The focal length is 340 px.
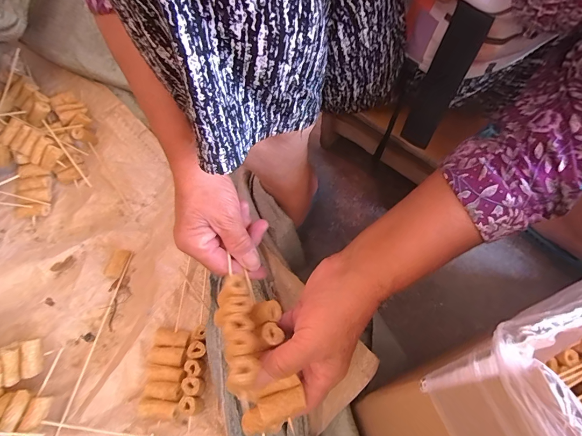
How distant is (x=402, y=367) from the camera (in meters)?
0.413

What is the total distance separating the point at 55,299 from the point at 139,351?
142 mm

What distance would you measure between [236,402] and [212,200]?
21.6 centimetres

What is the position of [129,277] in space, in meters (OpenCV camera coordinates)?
(-0.216, 0.080, 0.451)

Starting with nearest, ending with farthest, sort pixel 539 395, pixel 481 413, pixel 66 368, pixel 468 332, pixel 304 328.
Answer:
pixel 539 395, pixel 481 413, pixel 304 328, pixel 66 368, pixel 468 332

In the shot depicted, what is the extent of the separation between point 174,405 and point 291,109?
33.3 centimetres

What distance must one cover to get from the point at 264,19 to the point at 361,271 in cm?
17.6

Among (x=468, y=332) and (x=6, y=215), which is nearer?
(x=468, y=332)

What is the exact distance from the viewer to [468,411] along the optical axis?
15.1 cm

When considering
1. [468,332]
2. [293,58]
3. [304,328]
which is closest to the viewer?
[293,58]

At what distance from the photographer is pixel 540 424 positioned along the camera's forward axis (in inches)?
4.07

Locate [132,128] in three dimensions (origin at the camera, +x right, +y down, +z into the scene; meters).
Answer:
(-0.255, -0.144, 0.541)

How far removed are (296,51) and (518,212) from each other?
186mm

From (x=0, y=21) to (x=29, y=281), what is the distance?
327 millimetres

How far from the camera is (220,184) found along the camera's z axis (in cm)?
29.0

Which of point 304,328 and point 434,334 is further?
point 434,334

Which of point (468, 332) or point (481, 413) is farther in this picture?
point (468, 332)

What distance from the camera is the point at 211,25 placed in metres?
0.171

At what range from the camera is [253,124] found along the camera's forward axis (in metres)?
0.240

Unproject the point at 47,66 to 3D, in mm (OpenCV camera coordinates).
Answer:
(-389, -242, 539)

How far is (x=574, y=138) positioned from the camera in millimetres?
219

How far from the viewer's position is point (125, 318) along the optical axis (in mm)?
423

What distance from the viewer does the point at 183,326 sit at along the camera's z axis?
0.422 m
